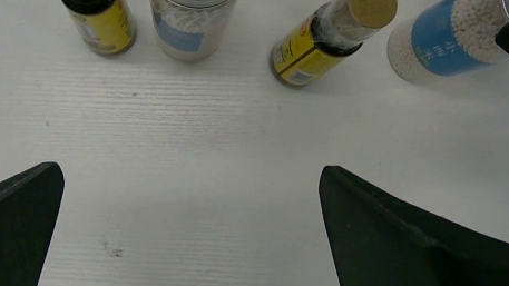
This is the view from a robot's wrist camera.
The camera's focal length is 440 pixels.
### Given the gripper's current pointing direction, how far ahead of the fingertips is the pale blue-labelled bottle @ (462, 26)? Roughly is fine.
About 15 centimeters.

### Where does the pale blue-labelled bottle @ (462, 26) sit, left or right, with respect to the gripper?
Right.

